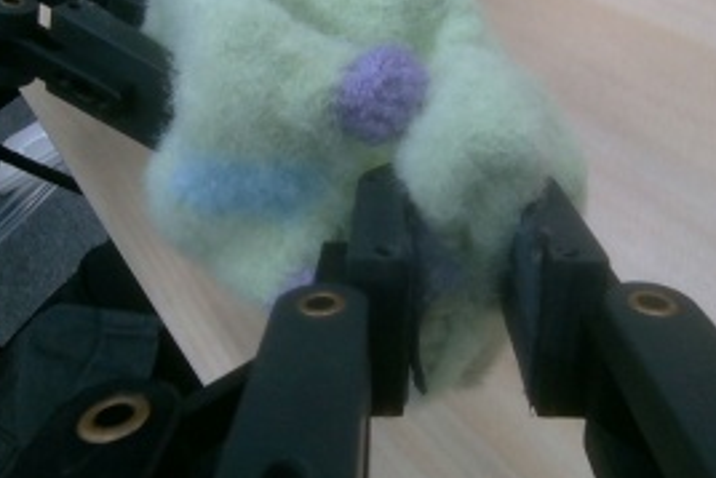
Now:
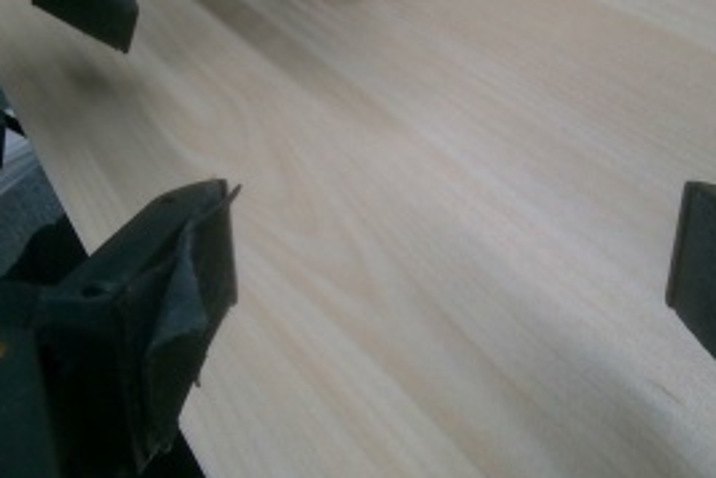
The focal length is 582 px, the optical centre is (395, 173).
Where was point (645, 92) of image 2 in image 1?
[657, 97]
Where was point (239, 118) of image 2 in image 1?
hidden
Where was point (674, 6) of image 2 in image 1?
[683, 6]
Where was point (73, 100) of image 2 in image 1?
[107, 132]
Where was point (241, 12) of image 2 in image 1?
hidden
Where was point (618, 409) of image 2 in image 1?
hidden
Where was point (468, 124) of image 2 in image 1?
hidden
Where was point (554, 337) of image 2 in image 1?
hidden
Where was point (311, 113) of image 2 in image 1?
hidden
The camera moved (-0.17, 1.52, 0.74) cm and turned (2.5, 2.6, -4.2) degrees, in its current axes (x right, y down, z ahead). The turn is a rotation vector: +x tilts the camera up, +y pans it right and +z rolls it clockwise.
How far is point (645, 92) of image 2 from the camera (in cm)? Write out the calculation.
Same point in image 1: (657, 97)
Lens distortion: small
Without the rotation = (657, 97) rotated by (-2.5, -2.6, 4.2) degrees = (629, 142)
Disparity in y = 142 - 92 = 50 px
Pixels from centre = 142 - 173 = -31 px
Depth = (focal length × move down - pixels from centre × move ahead) / disparity = (582 × 1.52 - (-31) × 0.74) / 50 = (884.64 - (-22.94)) / 50 = 907.58 / 50 = 18.2 cm
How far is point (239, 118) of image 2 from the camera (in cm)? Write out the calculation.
Same point in image 1: hidden, so can't triangulate
Depth ≈ 22.1 cm
